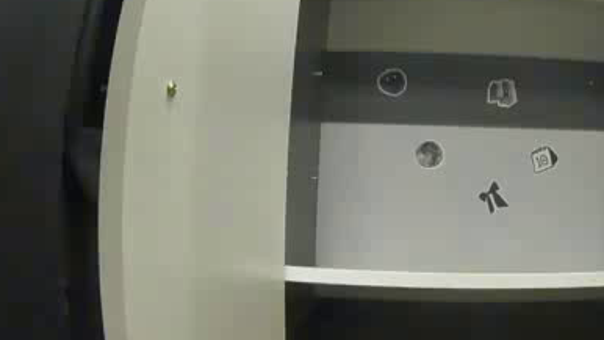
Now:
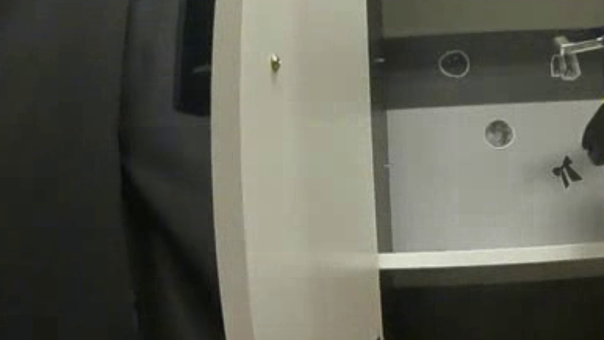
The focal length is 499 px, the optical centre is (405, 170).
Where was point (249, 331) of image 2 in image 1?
[124, 336]
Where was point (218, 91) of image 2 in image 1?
[111, 107]
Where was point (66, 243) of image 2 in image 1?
[4, 228]
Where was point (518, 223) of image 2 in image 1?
[438, 245]
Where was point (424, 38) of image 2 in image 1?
[367, 54]
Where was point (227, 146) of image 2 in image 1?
[114, 160]
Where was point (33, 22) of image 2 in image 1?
out of view
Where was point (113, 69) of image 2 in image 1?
[66, 58]
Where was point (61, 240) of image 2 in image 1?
[0, 224]
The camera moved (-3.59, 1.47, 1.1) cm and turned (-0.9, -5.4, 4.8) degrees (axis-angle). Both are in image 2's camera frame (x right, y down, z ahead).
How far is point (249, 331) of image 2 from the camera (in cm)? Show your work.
Same point in image 1: (124, 336)
Lens distortion: too large to triangulate
Depth ≈ 19.1 cm
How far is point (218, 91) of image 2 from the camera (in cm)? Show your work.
Same point in image 1: (111, 107)
Lens distortion: too large to triangulate
Depth ≈ 19.5 cm
